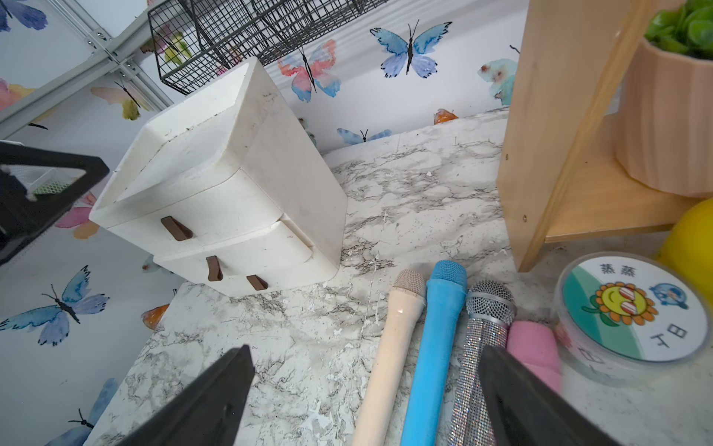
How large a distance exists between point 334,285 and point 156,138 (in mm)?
369

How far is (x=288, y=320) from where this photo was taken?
0.421m

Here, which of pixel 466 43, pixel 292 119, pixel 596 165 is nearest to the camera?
pixel 596 165

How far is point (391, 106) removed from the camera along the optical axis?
57.6cm

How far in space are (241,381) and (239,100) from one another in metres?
0.295

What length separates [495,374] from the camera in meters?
0.091

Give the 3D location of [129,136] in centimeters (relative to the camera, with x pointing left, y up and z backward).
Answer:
(56.5, 19.5, -61.5)

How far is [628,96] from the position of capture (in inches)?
8.14

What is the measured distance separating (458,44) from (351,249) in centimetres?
40.0

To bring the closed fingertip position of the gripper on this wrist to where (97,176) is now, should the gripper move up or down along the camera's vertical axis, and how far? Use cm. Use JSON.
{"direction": "up", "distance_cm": 8.5}

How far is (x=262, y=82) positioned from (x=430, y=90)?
0.352 meters

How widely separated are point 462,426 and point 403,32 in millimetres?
552

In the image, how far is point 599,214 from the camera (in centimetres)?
24.3

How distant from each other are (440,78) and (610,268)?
433 mm

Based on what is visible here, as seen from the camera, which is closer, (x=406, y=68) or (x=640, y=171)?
(x=640, y=171)

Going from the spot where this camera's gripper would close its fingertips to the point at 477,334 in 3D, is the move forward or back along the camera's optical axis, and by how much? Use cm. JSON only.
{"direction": "forward", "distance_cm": 16.4}

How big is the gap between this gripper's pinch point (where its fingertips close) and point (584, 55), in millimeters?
212

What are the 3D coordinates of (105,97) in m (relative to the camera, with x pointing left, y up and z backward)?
(0.590, 0.269, -0.580)

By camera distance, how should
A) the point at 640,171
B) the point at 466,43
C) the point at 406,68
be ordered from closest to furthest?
the point at 640,171 < the point at 466,43 < the point at 406,68

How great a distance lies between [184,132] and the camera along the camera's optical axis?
40.1 cm

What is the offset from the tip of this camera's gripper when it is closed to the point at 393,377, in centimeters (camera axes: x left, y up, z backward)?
(-3.9, -11.5, -18.8)

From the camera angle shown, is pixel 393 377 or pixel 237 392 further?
pixel 393 377

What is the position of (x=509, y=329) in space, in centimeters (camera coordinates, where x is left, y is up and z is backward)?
(-16.0, -10.6, -26.3)

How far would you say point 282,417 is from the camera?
336 mm

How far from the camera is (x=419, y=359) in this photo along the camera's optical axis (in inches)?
10.94

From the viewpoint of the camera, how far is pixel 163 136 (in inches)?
16.10

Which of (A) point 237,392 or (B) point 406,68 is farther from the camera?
(B) point 406,68
